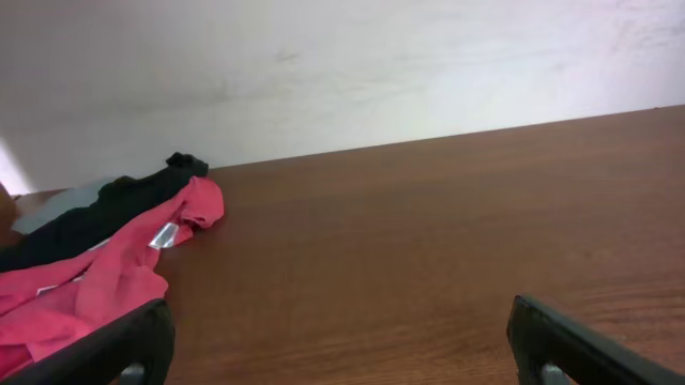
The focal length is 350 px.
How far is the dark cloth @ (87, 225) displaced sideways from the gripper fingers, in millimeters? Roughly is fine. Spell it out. three hundred seven millimetres left
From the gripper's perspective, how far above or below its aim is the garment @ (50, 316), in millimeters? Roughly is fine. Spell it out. one hundred eleven millimetres down
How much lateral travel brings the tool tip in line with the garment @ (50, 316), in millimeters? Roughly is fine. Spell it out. two hundred four millimetres left
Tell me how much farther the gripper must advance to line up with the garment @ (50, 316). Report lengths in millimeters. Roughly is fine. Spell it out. one hundred seven millimetres
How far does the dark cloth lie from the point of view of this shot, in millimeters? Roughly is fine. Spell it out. four hundred twelve millimetres
